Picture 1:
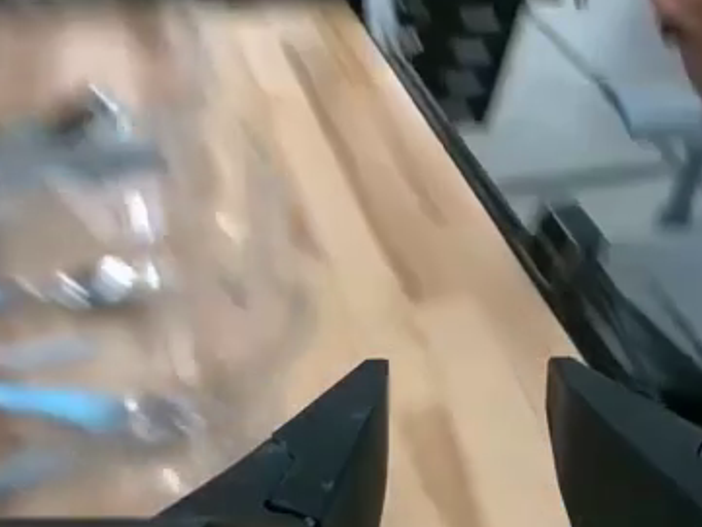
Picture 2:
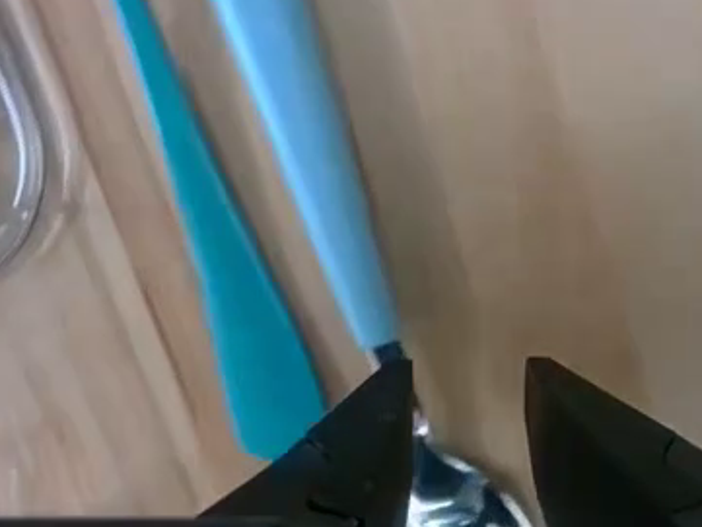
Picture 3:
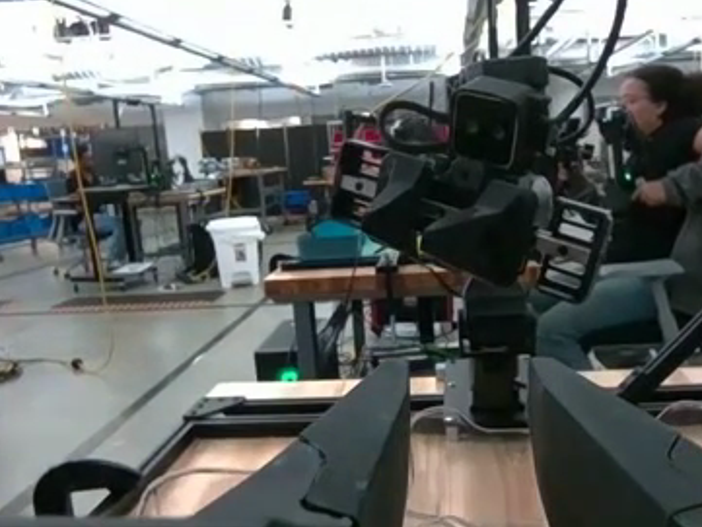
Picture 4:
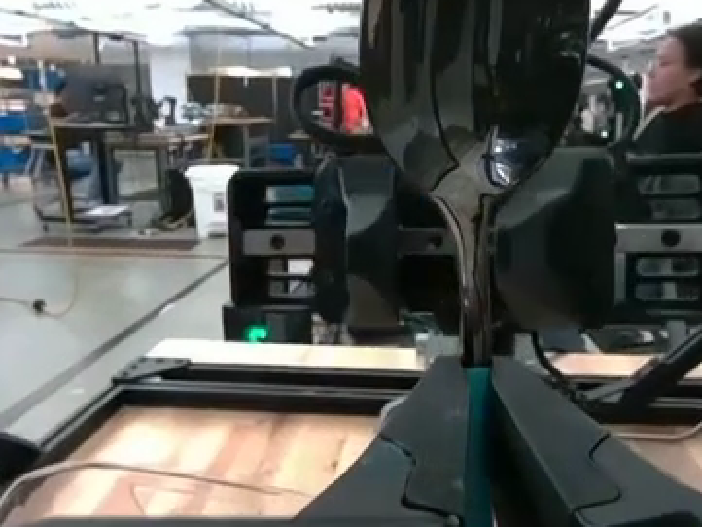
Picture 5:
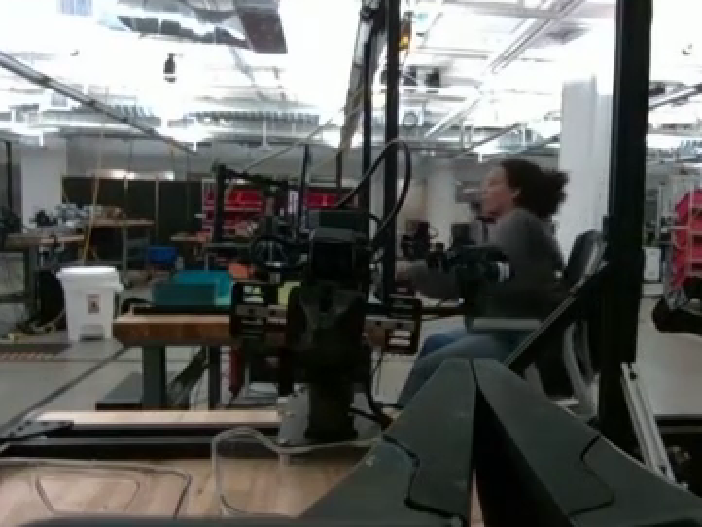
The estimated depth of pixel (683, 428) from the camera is 79 cm.
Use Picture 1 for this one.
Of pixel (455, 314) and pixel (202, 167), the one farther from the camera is pixel (202, 167).
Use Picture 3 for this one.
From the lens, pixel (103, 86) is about 573 cm away.
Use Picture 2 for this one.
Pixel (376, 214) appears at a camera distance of 12 cm.
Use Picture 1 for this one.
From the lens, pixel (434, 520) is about 31 cm away.
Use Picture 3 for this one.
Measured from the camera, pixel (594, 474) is 7 cm away.
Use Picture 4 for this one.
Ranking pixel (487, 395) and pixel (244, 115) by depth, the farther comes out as pixel (244, 115).
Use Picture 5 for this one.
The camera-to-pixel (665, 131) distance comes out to 528 cm.
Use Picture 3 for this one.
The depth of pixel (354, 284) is 183 cm.
